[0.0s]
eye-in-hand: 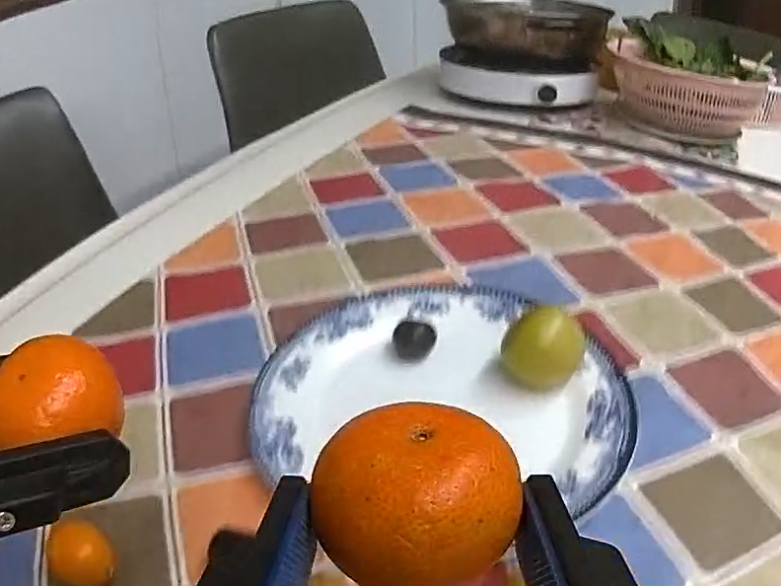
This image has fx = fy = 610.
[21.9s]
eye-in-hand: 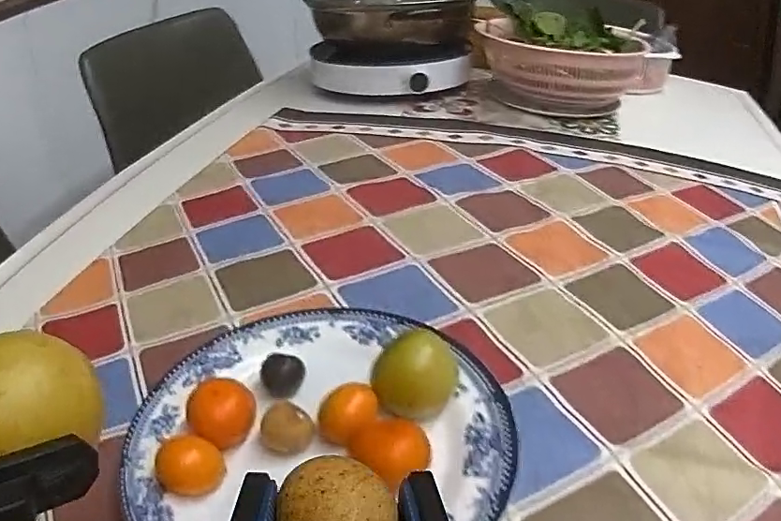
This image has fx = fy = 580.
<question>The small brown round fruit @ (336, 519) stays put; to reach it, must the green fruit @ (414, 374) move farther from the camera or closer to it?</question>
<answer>Closer</answer>
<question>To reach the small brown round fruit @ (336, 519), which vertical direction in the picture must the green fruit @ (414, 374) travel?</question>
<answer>Down</answer>
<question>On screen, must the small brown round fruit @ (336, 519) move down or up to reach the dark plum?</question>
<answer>Up</answer>
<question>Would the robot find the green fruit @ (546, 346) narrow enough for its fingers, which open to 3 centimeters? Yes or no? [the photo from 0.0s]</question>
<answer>No</answer>
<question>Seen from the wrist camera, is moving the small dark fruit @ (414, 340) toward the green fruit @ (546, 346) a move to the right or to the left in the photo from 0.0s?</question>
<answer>Right</answer>
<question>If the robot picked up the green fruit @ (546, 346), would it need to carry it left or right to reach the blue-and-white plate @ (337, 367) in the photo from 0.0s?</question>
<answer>Left</answer>
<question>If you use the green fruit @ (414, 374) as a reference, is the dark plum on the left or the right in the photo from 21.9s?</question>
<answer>Left</answer>
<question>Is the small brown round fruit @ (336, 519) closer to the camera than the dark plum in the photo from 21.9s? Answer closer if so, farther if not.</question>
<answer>Closer</answer>
